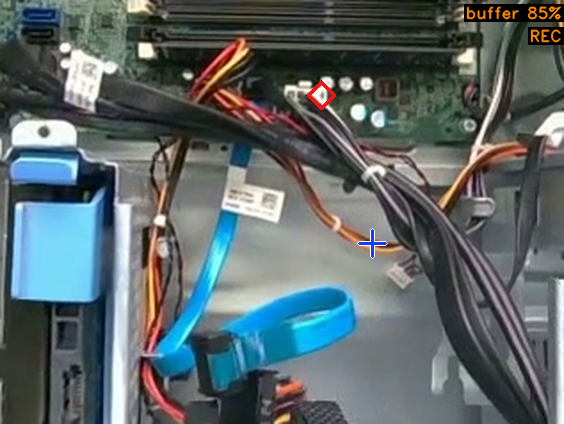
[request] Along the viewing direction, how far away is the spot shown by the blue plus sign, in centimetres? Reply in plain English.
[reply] It's 33.3 centimeters away.
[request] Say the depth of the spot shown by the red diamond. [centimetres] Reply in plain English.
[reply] Its depth is about 31.1 centimeters.
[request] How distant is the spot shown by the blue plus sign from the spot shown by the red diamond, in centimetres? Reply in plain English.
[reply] The distance is about 7.3 centimeters.
